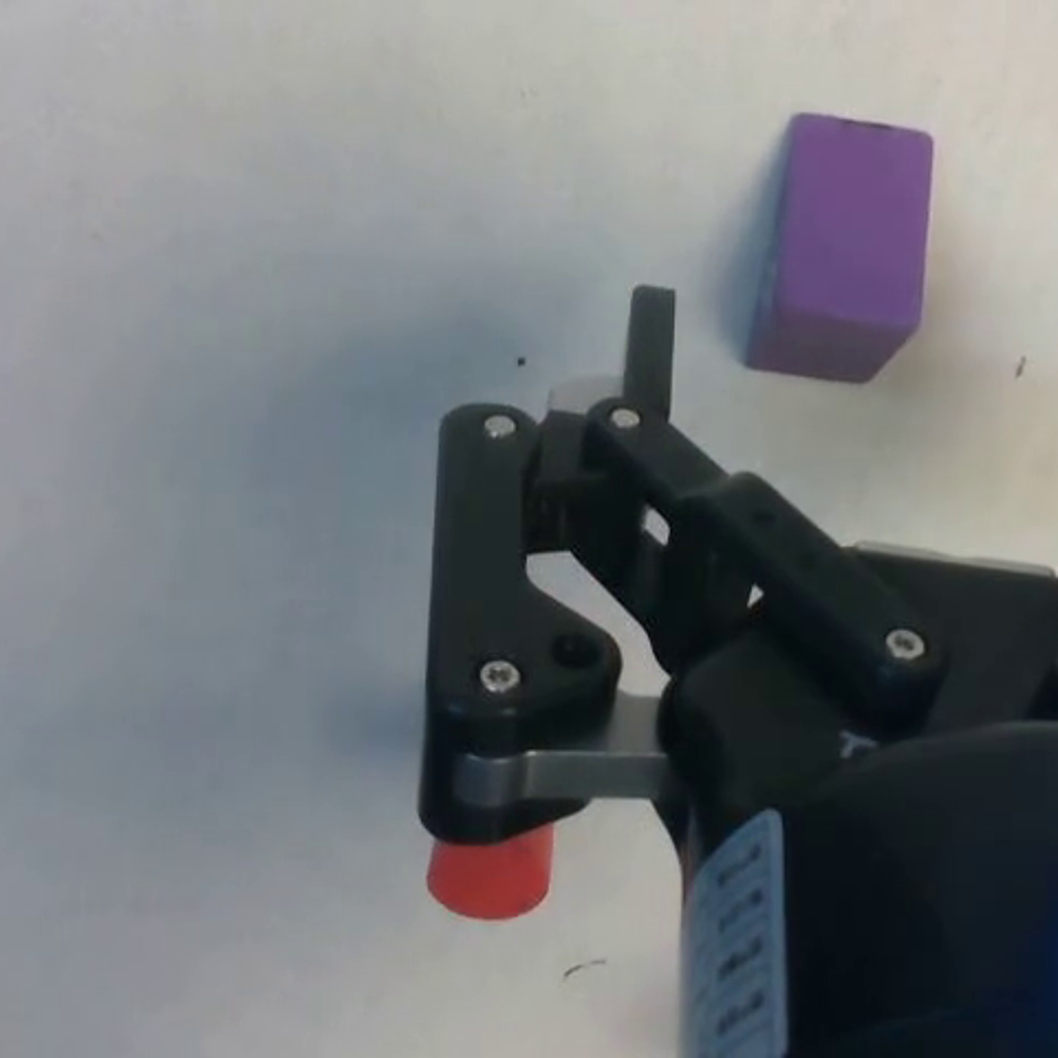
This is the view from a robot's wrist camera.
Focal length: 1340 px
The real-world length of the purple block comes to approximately 54 millimeters.
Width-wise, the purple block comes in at 29 millimeters.
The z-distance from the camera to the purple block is 262 millimeters.
